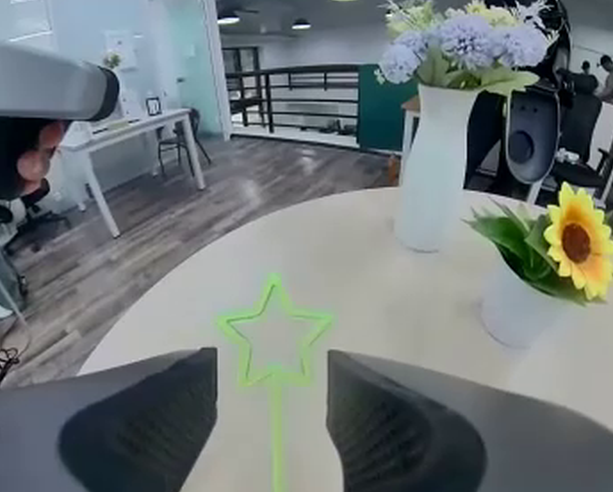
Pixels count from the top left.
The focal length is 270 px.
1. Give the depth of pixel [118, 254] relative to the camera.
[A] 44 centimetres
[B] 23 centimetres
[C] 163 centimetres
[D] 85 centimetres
C
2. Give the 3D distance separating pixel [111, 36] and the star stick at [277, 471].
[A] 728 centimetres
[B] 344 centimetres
B
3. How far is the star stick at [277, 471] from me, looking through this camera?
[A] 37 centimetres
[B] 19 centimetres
B
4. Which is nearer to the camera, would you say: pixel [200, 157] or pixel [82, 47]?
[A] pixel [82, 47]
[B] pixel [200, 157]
A
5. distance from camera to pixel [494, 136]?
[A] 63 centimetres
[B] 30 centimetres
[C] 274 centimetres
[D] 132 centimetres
D
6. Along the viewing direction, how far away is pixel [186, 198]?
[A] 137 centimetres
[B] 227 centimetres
B
